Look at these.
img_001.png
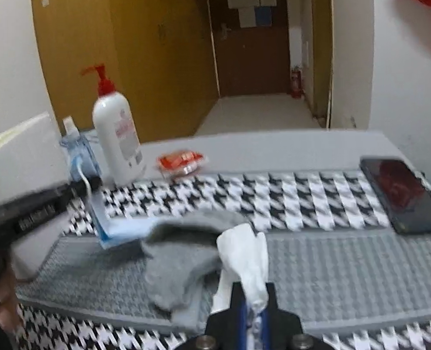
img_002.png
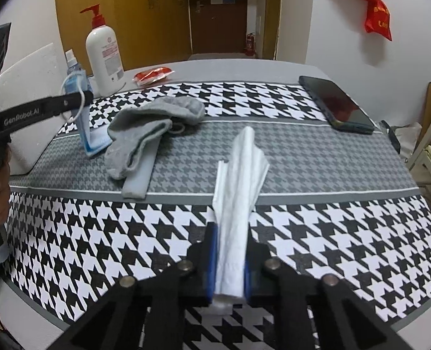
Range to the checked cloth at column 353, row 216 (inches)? about 5.1 inches
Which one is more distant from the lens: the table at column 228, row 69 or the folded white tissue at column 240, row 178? the table
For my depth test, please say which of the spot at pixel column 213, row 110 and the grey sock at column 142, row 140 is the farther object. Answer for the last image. the spot at pixel column 213, row 110
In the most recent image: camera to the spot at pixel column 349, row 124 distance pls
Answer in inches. about 7.8 inches
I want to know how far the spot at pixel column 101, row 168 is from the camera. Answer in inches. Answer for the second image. about 7.3 inches
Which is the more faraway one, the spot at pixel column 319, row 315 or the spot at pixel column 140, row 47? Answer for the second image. the spot at pixel column 140, row 47
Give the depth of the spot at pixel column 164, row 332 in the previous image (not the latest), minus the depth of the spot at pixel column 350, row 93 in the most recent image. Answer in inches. -34.4 inches
